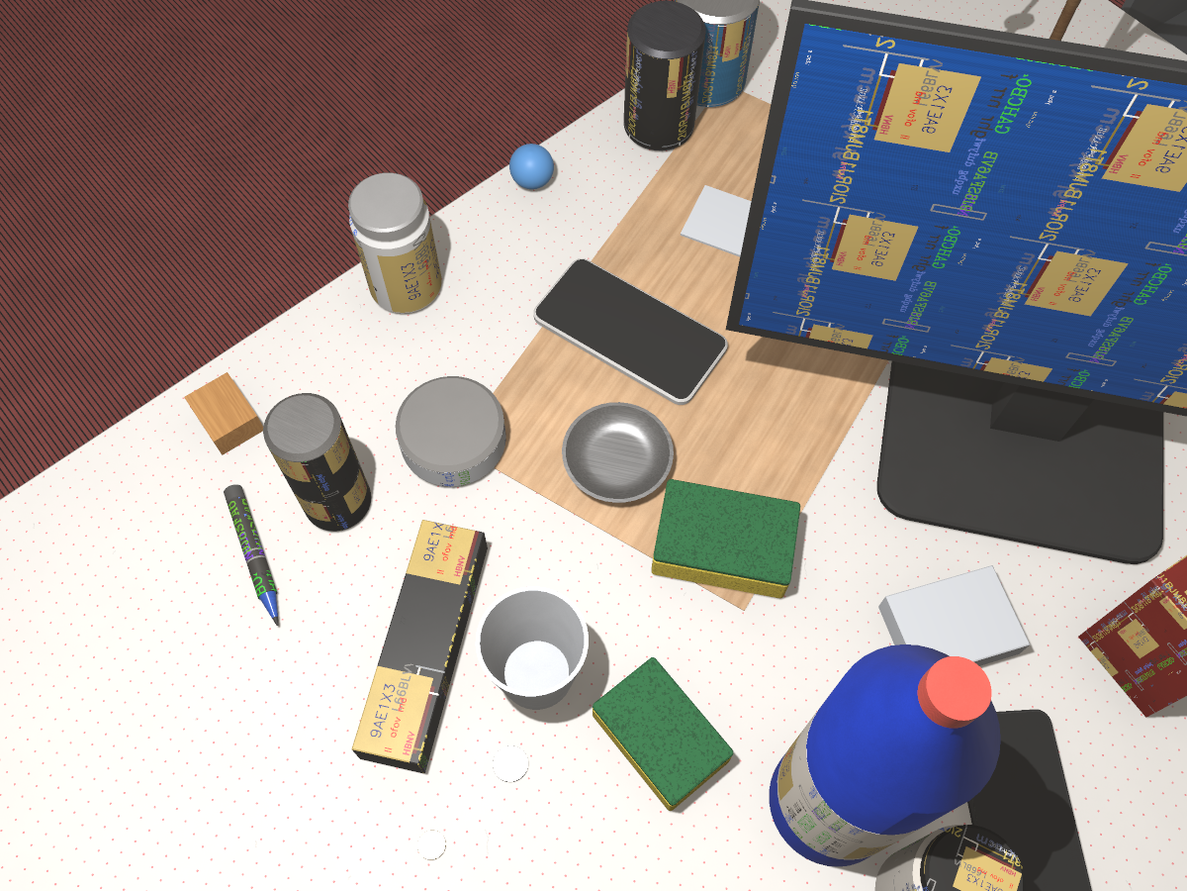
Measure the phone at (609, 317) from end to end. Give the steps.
Actual size: about 15.5 cm
Endpoints: (554, 285), (708, 375)
Size in the image = sqrt((708 - 554)^2 + (375 - 285)^2) = 178 px
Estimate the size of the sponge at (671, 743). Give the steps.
Actual size: about 8.9 cm
Endpoints: (621, 682), (703, 783)
Size in the image = sqrt((703 - 621)^2 + (783 - 682)^2) = 130 px
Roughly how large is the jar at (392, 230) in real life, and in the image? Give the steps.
Actual size: about 12.1 cm
Endpoints: (376, 174), (415, 310)
Size in the image = sqrt((415 - 376)^2 + (310 - 174)^2) = 141 px
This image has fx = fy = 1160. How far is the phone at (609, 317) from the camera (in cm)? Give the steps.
Distance from the camera = focal length * actual size / size in the image = 1160 * 15.5 / 178 = 101.0 cm
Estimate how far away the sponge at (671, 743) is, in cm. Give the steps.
Distance from the camera = focal length * actual size / size in the image = 1160 * 8.9 / 130 = 79.4 cm
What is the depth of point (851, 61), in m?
0.61
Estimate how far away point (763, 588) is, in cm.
86.5
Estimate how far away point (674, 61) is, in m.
0.97
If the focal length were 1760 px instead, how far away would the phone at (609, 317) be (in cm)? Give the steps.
Distance from the camera = focal length * actual size / size in the image = 1760 * 15.5 / 178 = 153.3 cm
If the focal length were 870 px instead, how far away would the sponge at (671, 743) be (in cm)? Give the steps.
Distance from the camera = focal length * actual size / size in the image = 870 * 8.9 / 130 = 59.6 cm
